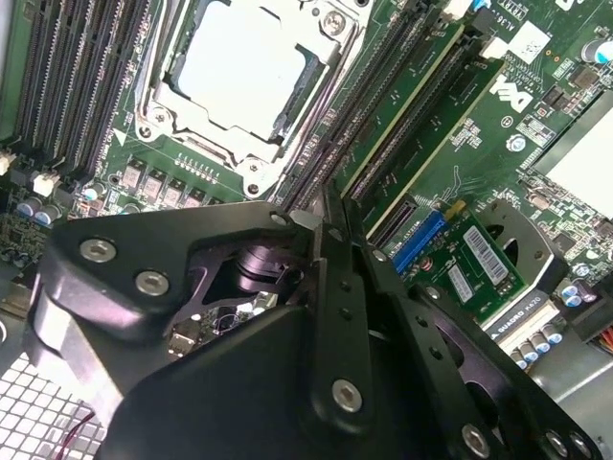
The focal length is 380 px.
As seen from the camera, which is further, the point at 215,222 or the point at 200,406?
the point at 215,222

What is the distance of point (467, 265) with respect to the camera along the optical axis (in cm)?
15.4

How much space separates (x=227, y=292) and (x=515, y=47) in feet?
0.48

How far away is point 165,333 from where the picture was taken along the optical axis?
0.07 metres

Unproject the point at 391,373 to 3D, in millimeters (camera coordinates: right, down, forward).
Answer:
(19, 32, 84)

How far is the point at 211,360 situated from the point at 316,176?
0.13 metres

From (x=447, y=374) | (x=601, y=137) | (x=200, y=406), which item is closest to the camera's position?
(x=200, y=406)

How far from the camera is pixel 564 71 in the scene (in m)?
0.16

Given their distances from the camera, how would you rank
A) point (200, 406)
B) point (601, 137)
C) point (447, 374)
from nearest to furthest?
point (200, 406) → point (447, 374) → point (601, 137)

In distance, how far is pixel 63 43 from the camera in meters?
0.15

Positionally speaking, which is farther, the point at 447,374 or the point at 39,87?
the point at 39,87

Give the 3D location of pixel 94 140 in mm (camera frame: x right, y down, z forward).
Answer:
(-98, -40, 174)

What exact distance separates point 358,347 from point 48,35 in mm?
173

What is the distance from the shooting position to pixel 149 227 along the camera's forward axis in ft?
0.28

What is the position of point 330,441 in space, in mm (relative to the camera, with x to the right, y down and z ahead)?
(4, 34, 60)

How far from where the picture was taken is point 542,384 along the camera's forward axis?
0.762 feet

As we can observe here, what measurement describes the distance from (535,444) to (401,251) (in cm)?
12.7

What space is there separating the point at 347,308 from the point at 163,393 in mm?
45

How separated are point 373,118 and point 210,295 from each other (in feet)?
0.34

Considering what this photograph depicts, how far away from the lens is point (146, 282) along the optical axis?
0.237 ft

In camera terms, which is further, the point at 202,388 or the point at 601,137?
the point at 601,137

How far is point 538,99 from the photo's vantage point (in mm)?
162

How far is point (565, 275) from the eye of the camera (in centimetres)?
12.9
